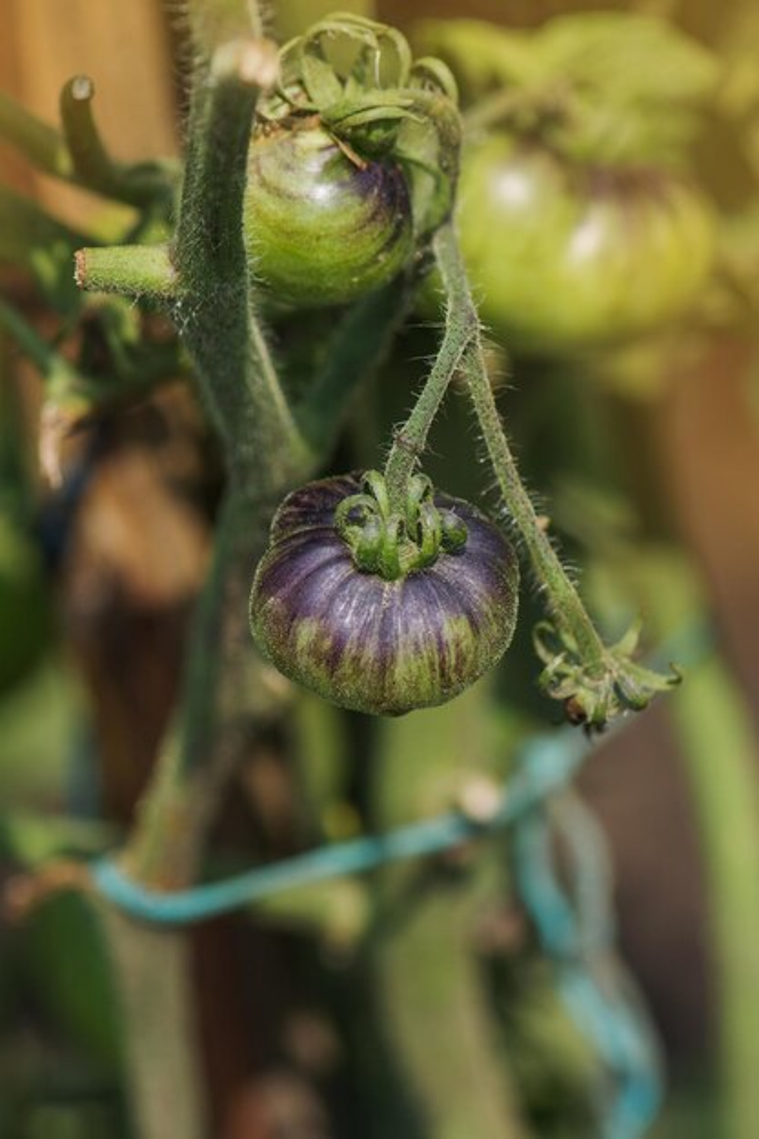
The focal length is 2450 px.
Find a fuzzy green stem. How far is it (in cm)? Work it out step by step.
Pixel: (228, 273)
Edges: (217, 51), (261, 484)
Span in the image = √((261 − 217)² + (484 − 51)²) = 435 px
True span ≈ 6.8 cm
Distance from the camera = focal length × true span / span in the image = 2450 × 6.8 / 435 = 38.3 cm
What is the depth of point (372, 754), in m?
0.595
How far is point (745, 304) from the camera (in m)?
0.581
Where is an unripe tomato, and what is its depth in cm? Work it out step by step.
Pixel: (381, 610)
Edges: (253, 590), (514, 623)
Span in the image = √((514 − 253)² + (623 − 590)²) = 263 px
True span ≈ 4.0 cm
Distance from the camera = focal length × true span / span in the image = 2450 × 4.0 / 263 = 37.3 cm
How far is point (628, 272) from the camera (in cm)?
50.5
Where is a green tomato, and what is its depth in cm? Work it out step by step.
Pixel: (577, 246)
Edges: (459, 222), (707, 273)
Span in the image = √((707 − 459)² + (273 − 222)²) = 253 px
True span ≈ 5.2 cm
Distance from the camera = focal length × true span / span in the image = 2450 × 5.2 / 253 = 50.4 cm
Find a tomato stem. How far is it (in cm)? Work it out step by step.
Pixel: (570, 623)
Edges: (435, 241), (610, 717)
Span in the image = √((610 − 435)² + (717 − 241)²) = 507 px
True span ≈ 8.1 cm
Distance from the camera = focal length × true span / span in the image = 2450 × 8.1 / 507 = 39.1 cm
